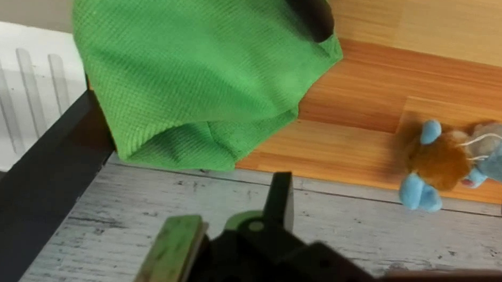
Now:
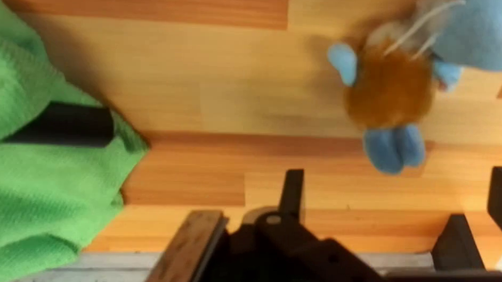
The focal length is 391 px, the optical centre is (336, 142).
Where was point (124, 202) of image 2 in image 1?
[293, 116]
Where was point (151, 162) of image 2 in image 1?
[333, 75]
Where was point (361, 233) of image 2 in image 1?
hidden
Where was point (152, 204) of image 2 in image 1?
[315, 121]
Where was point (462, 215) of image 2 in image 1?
out of view
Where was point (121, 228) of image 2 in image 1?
[278, 144]
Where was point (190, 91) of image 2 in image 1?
[394, 7]
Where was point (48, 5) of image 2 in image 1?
out of view
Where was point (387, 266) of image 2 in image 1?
out of view
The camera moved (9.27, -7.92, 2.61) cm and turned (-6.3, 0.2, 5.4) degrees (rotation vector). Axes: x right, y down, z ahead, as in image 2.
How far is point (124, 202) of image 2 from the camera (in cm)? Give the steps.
Same point in image 1: (293, 116)
Lens distortion: small
Corrected for the turn = (293, 116) rotated by (6.3, -0.2, -5.4) degrees = (287, 77)
Disparity in x = 287 - 124 = 163 px
Pixels from centre = 287 - 336 = -49 px
Depth = (focal length · move right - pixels from centre · move ahead) / disparity = (391 · 9.27 - (-49) · 2.61) / 163 = (3624.57 - (-127.89)) / 163 = 3752.46 / 163 = 23.0 cm
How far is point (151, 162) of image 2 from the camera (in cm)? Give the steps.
Same point in image 1: (333, 75)
Lens distortion: small
Corrected for the turn = (333, 75) rotated by (6.3, -0.2, -5.4) degrees = (323, 30)
Disparity in x = 323 - 151 = 172 px
Pixels from centre = 323 - 336 = -13 px
Depth = (focal length · move right - pixels from centre · move ahead) / disparity = (391 · 9.27 - (-13) · 2.61) / 172 = (3624.57 - (-33.93)) / 172 = 3658.5 / 172 = 21.3 cm
